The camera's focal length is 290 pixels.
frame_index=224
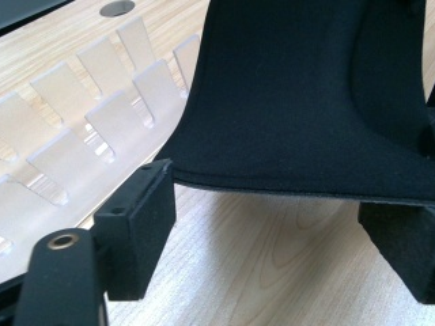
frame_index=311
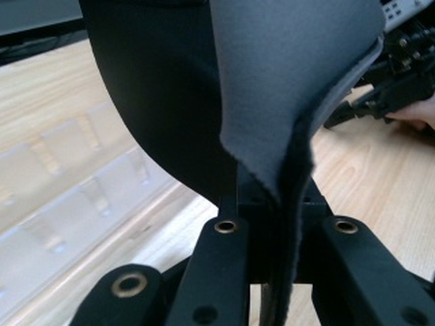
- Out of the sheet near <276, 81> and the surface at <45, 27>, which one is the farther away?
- I'd go with the surface at <45, 27>.
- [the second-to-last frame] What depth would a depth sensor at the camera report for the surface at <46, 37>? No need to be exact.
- Roughly 40 centimeters.
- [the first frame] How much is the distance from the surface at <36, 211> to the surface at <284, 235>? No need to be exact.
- About 15 centimeters apart.
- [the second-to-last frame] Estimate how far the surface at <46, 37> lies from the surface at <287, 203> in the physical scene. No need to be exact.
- 38 centimeters or so.
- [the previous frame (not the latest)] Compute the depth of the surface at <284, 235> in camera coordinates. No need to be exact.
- It's 19 centimeters away.
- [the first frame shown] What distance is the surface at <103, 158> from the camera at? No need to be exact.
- Approximately 20 centimeters.
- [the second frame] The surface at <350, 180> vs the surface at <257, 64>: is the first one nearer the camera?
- no
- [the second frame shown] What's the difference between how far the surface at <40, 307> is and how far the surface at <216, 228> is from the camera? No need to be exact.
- The surface at <40, 307> sits 13 centimeters further back.
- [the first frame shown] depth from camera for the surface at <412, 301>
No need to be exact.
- 15 centimeters.
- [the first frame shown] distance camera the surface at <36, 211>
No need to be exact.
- Depth: 18 centimeters.
